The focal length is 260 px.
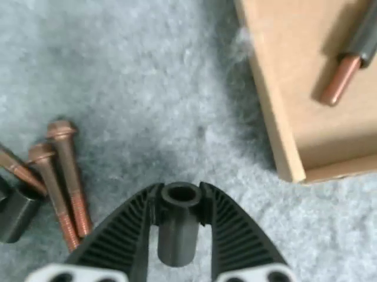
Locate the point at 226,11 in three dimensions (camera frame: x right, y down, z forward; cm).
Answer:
(2.0, -8.1, 16.6)

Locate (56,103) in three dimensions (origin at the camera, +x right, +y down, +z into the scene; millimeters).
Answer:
(-93, -25, 179)

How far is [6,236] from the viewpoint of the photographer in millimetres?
164

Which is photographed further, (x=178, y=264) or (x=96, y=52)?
(x=96, y=52)

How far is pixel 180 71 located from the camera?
16.8cm

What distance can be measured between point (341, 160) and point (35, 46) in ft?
0.69

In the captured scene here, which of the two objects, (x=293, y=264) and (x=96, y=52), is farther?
(x=96, y=52)

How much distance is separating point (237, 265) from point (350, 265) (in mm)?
107

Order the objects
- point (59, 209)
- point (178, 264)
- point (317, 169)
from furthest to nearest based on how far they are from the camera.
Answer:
point (59, 209)
point (317, 169)
point (178, 264)

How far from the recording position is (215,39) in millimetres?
166

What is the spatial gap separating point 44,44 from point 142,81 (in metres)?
0.07

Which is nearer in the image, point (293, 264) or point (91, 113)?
point (293, 264)

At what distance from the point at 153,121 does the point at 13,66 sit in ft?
0.36

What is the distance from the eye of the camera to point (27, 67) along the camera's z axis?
0.603ft

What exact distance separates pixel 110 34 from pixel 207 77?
0.07 m

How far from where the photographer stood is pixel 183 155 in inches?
6.50

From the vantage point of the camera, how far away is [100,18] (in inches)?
7.00

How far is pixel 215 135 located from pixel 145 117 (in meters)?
0.05

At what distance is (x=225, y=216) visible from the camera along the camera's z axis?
0.338 ft

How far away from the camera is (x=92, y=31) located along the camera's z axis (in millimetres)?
178

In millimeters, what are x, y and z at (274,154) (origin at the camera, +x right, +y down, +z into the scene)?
(45, 8, 152)

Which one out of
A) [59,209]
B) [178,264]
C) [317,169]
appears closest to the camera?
[178,264]

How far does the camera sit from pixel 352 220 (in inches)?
5.94
